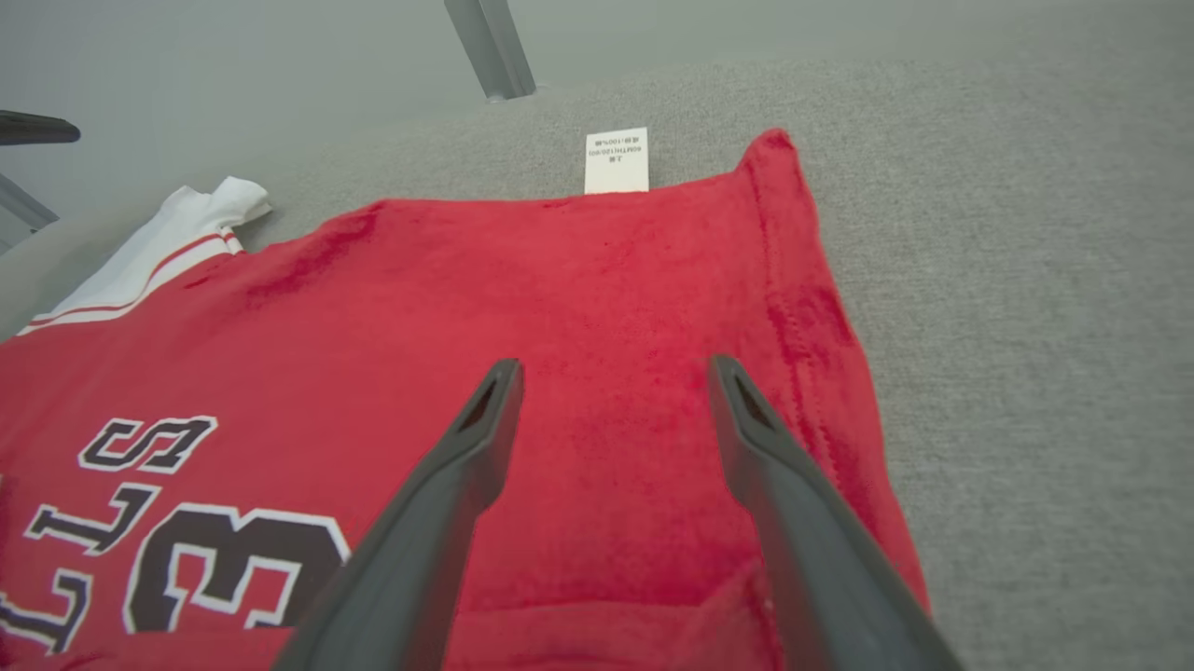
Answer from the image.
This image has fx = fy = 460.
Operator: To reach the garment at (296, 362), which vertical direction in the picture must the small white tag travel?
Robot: down
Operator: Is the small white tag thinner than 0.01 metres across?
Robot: No
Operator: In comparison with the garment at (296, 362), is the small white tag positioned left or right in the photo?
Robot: right
